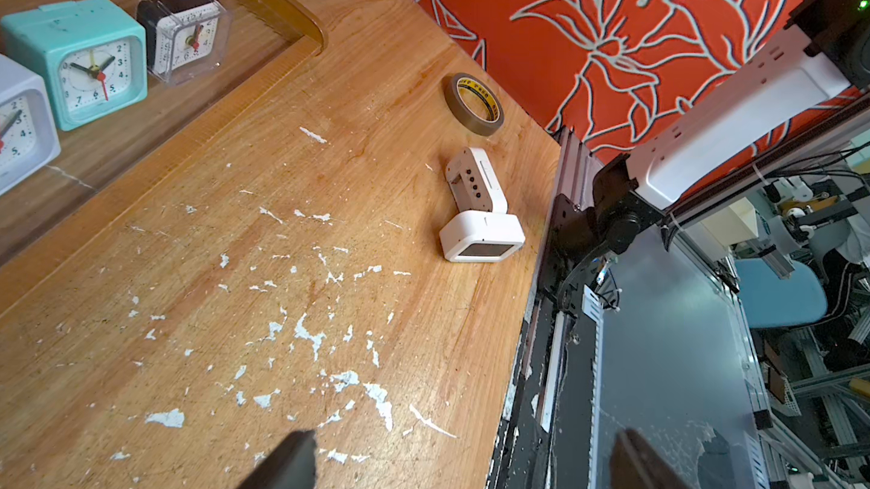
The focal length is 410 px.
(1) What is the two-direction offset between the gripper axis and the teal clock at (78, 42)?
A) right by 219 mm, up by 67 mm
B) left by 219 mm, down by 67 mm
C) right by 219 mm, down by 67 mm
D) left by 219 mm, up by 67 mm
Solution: D
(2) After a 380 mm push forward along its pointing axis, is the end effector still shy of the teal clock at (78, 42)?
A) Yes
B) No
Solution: B
